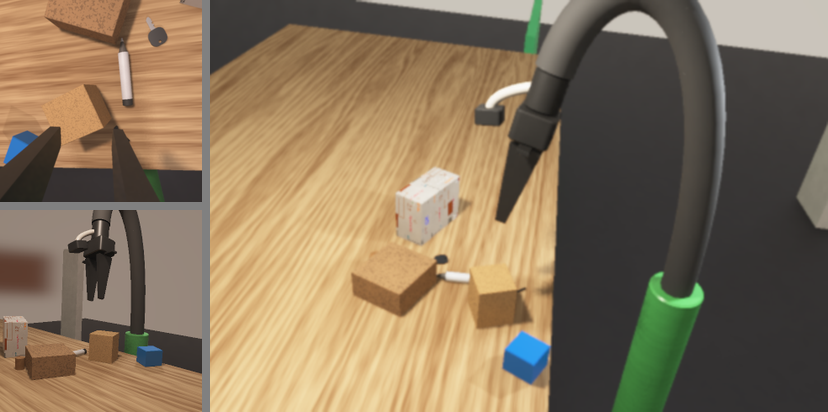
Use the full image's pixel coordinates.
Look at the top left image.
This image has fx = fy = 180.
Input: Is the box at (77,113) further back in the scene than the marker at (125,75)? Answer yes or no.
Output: no
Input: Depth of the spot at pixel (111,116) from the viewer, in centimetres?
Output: roughly 28.5 centimetres
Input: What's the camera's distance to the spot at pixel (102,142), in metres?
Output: roughly 0.290 metres
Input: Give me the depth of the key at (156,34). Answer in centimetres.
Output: roughly 26.0 centimetres
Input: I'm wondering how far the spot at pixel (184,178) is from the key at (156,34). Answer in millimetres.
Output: roughly 979 millimetres
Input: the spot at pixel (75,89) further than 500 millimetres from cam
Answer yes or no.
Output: no
